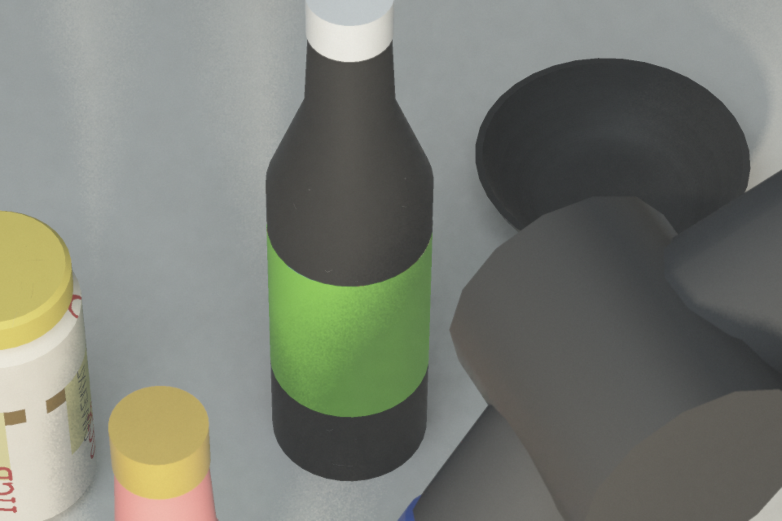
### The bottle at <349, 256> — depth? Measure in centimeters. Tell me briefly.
Depth: 115 cm.

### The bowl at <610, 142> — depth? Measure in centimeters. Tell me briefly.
Depth: 136 cm.

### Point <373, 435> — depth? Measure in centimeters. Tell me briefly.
Depth: 123 cm.

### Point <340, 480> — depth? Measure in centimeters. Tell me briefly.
Depth: 125 cm.

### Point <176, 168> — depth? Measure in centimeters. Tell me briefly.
Depth: 135 cm.

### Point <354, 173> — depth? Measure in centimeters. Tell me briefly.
Depth: 113 cm.

